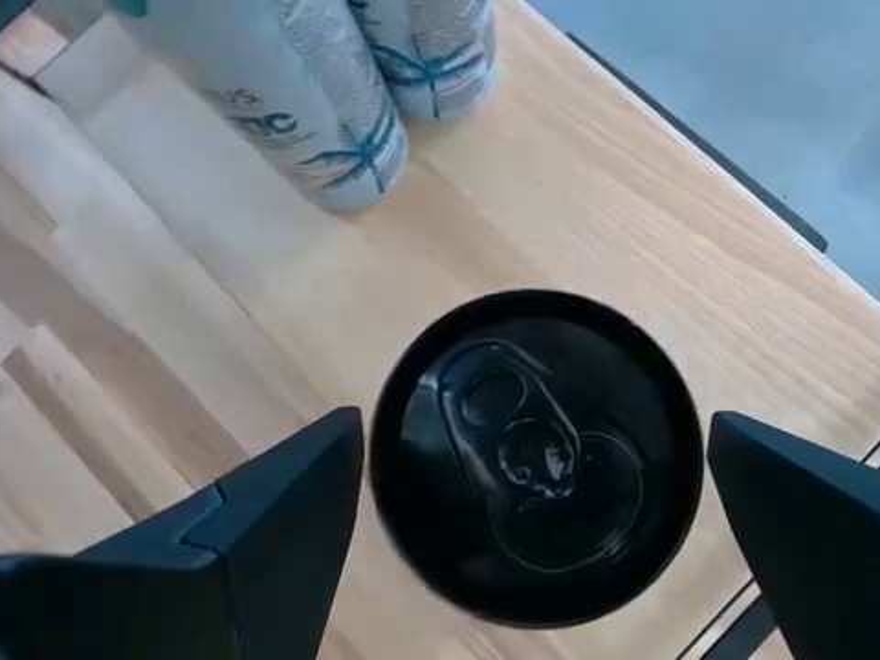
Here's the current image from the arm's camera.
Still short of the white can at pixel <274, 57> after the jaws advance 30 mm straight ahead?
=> yes
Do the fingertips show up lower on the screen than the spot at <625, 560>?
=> No.
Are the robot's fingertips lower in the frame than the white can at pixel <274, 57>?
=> Yes.
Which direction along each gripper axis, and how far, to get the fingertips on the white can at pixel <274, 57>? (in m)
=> The gripper should go 0.07 m to the left, 0.07 m up and 0.08 m forward.
